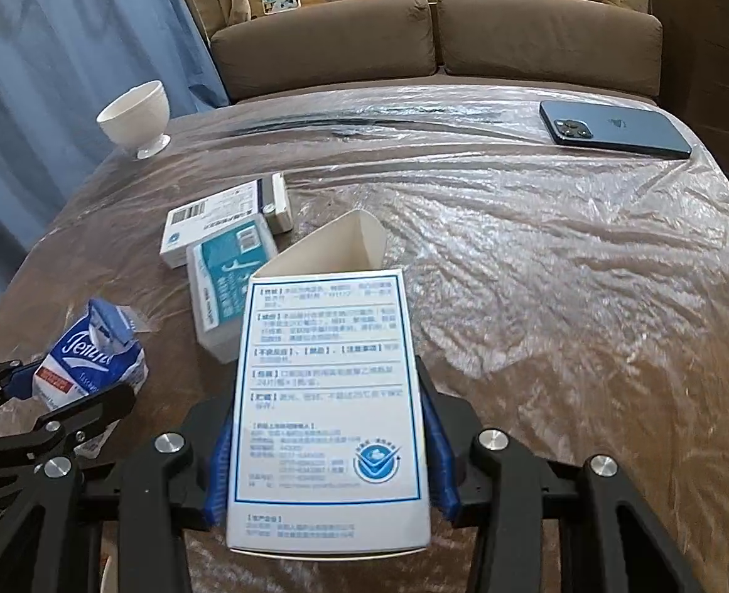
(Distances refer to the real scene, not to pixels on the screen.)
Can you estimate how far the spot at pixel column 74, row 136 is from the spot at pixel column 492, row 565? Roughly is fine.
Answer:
around 124 centimetres
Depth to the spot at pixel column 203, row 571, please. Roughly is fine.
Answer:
around 13 centimetres
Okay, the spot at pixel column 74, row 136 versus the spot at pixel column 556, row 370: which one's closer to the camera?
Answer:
the spot at pixel column 556, row 370
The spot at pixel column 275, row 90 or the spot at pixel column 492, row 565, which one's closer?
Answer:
the spot at pixel column 492, row 565
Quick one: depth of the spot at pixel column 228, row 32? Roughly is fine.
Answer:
around 130 centimetres
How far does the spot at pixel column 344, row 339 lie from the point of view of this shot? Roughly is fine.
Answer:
around 9 centimetres
